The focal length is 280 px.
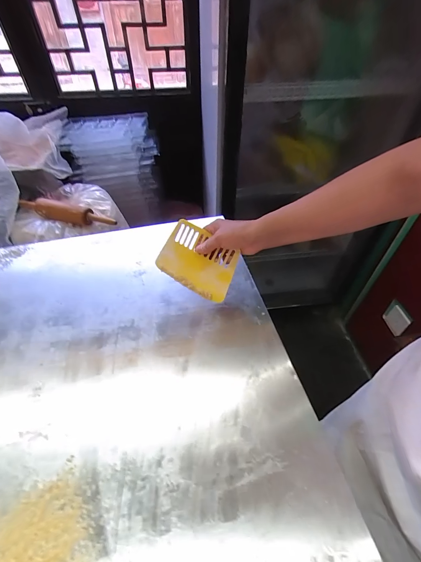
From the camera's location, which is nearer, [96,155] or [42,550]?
[42,550]

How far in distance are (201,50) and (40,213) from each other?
2.884 feet

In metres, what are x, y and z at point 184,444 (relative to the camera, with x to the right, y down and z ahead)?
(-0.039, 0.241, 0.417)

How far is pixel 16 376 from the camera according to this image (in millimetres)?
484

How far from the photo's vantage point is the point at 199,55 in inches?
44.19

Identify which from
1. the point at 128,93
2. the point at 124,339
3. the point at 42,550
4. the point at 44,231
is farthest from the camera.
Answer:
the point at 128,93

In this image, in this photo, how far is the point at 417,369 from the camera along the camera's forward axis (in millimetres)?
414

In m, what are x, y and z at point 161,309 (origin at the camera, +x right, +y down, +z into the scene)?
(-0.101, 0.059, 0.578)

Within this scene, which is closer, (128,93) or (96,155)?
(96,155)

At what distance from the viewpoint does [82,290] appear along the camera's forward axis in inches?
23.87

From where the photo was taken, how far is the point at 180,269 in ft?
1.848

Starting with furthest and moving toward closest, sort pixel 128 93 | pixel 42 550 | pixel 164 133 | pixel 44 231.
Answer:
1. pixel 164 133
2. pixel 128 93
3. pixel 44 231
4. pixel 42 550

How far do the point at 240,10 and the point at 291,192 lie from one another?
1.878 feet

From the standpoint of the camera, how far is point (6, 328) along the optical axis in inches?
21.67

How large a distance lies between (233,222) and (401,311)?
879 mm

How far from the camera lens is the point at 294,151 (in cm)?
94.4

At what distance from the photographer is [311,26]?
763 millimetres

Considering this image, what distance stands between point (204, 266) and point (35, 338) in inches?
13.58

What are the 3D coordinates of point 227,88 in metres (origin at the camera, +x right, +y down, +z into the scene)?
(0.042, -0.474, 0.695)

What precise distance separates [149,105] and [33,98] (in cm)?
44.4

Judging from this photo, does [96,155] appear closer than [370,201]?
No

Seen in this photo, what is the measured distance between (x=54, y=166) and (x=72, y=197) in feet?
0.379

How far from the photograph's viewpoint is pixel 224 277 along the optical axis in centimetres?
53.0
